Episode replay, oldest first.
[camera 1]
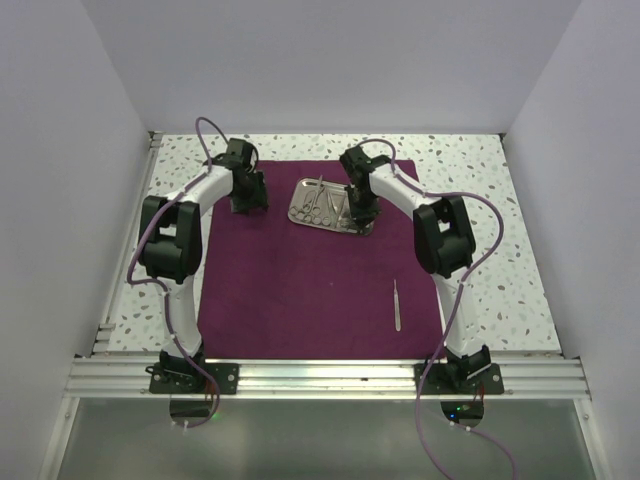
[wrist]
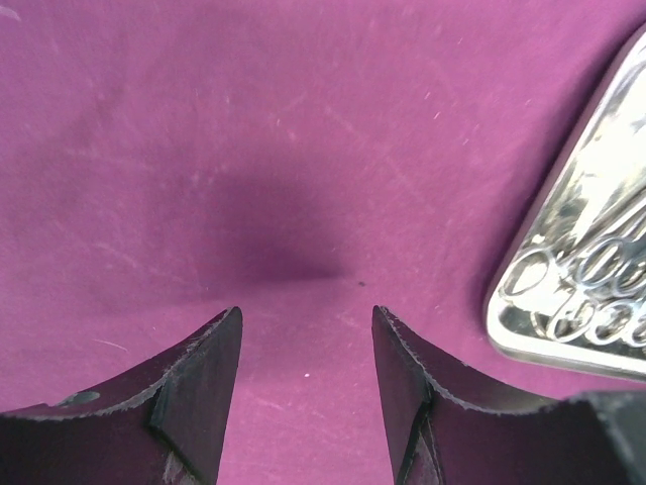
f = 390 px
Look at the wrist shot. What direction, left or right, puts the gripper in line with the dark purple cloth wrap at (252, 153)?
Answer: left
